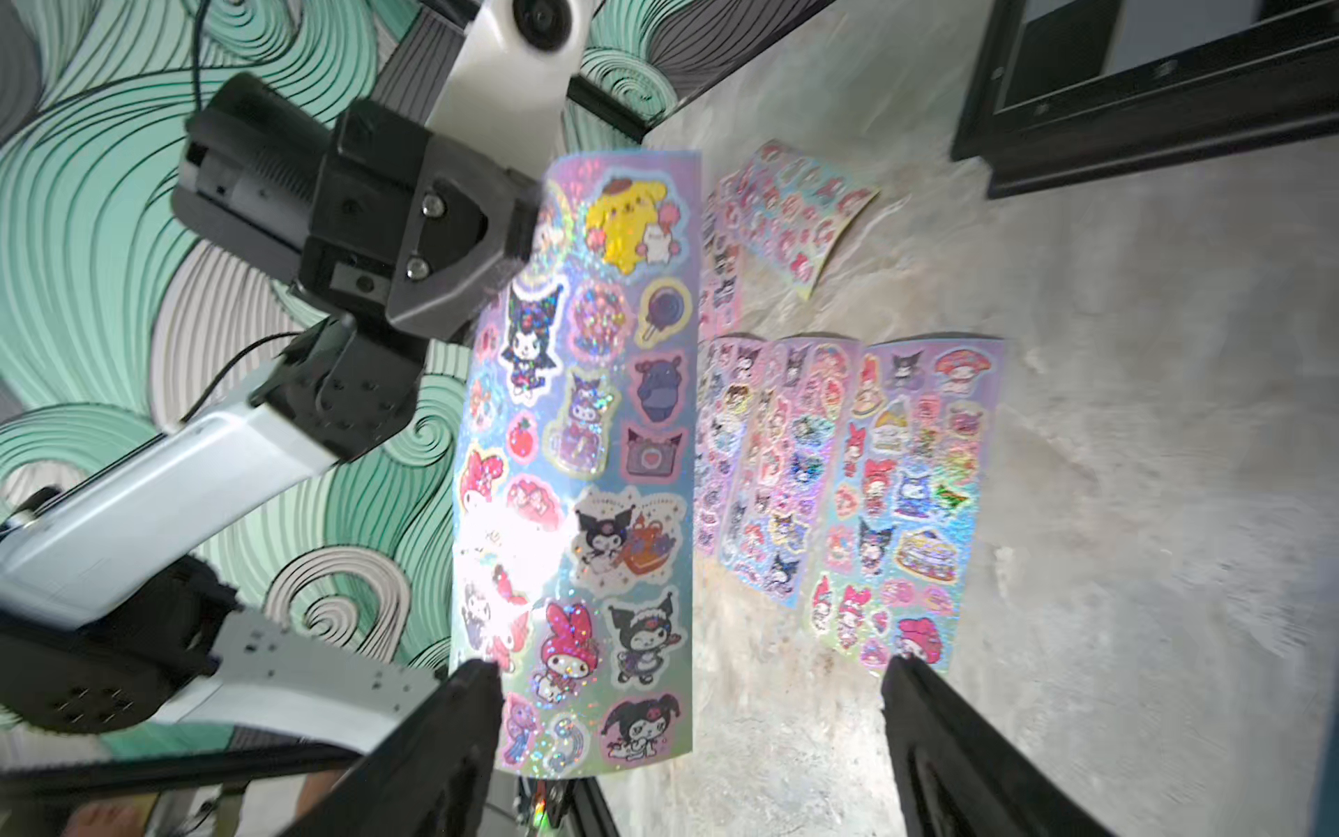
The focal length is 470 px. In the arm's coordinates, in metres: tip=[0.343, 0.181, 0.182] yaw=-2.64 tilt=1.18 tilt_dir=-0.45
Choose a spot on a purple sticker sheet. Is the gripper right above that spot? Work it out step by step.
Purple sticker sheet: pixel (886, 585)
Where the gripper would land: (1045, 655)
Error right in the picture ≈ -0.066 m
Error up in the picture ≈ 0.029 m
Picture right, in the arm's axes = (cos(yaw), sin(yaw)) = (cos(-2.64), sin(-2.64)) = (-0.877, -0.481)
Picture up, in the arm's axes = (-sin(yaw), cos(yaw)) = (0.481, -0.877)
Move = error right × picture right + error up × picture up = -0.066 × (-0.877, -0.481) + 0.029 × (0.481, -0.877) = (0.072, 0.006) m
Goal = tip + move = (0.343, 0.181) + (0.072, 0.006) = (0.415, 0.187) m
Distance to move = √(0.072² + 0.006²) = 0.072 m
Lined up (within 0.02 m)? 0.072 ≥ 0.02, so no
